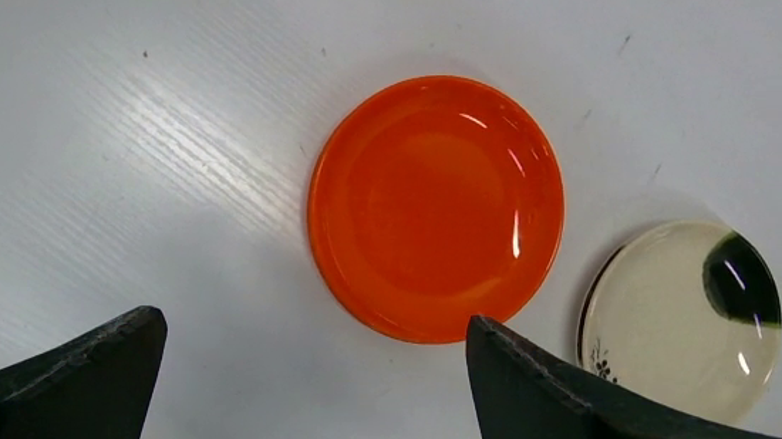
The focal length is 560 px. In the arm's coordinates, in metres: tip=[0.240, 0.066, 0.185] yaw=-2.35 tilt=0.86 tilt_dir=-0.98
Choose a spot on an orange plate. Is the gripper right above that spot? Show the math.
Orange plate: pixel (437, 206)
Spot straight below the gripper: (256, 277)
Gap right in the picture ~ 0.105 m
Gap up in the picture ~ 0.042 m
Picture right, in the arm's axes = (cos(yaw), sin(yaw)) = (cos(-2.35), sin(-2.35)) = (-0.703, -0.711)
Picture up, in the arm's axes = (-sin(yaw), cos(yaw)) = (0.711, -0.703)
Move = gap right * picture right + gap up * picture up = 0.105 * (-0.703, -0.711) + 0.042 * (0.711, -0.703) = (-0.044, -0.104) m
New position = tip + move = (0.240, 0.066) + (-0.044, -0.104) = (0.196, -0.038) m
Length of the move = sqrt((-0.044)**2 + (-0.104)**2) = 0.113 m
Lined up (within 0.02 m)? 0.113 >= 0.02, so no
